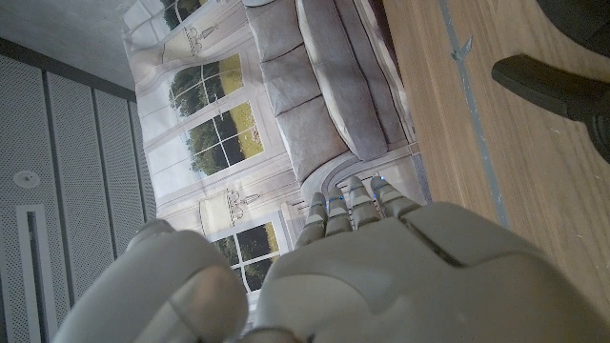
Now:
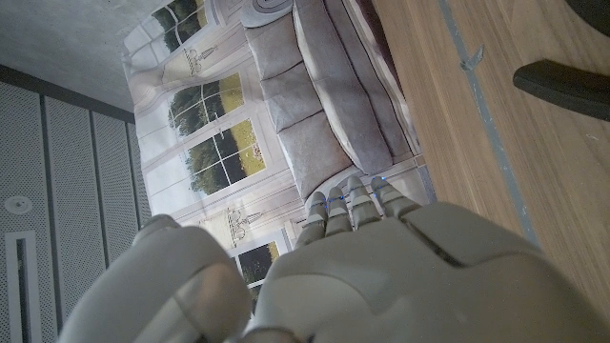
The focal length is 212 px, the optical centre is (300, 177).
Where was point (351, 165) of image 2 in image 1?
[347, 151]
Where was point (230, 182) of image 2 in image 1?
[229, 164]
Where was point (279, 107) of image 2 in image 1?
[278, 90]
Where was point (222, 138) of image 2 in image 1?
[222, 120]
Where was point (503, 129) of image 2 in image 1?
[486, 120]
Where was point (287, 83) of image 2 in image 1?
[286, 66]
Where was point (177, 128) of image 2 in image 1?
[178, 108]
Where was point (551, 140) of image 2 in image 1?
[523, 132]
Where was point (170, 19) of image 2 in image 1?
out of view
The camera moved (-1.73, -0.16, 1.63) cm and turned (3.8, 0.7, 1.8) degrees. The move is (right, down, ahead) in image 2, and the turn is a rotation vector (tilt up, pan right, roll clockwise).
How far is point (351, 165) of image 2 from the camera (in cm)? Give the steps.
Match in image 1: (347, 151)
Lens distortion: small
With the camera's turn undone = (347, 151) rotated by (-3.8, -0.7, -1.8) degrees = (343, 164)
Shift in x = 343 - 351 = -8 px, too small to triangulate
Depth ~ 57.3 cm
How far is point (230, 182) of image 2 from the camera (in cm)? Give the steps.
Match in image 1: (229, 164)
Lens distortion: small
With the camera's turn undone = (229, 164) rotated by (-3.8, -0.7, -1.8) degrees = (226, 180)
Shift in x = 226 - 230 = -4 px, too small to triangulate
Depth ~ 65.6 cm
